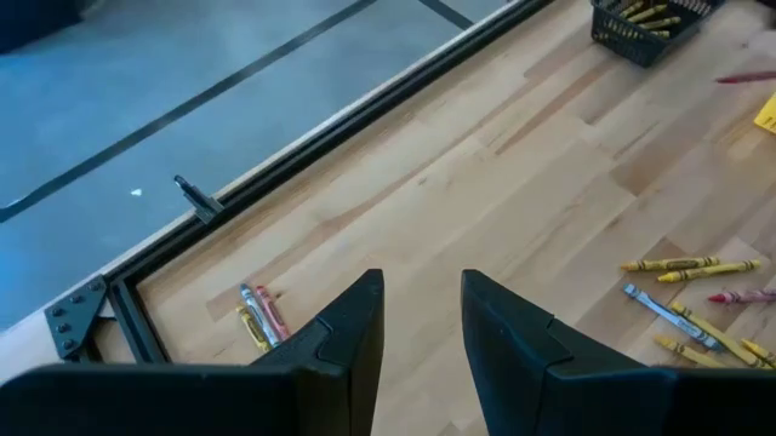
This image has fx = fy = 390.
1. How far should the hand move laterally to line up with the yellow crayon located at <747, 265>? Reply in plain English.
It comes to 32.2cm to the right.
2. In this picture, how far from the camera is the yellow crayon located at <747, 265>? Reply in plain English.
Roughly 36.2cm from the viewpoint.
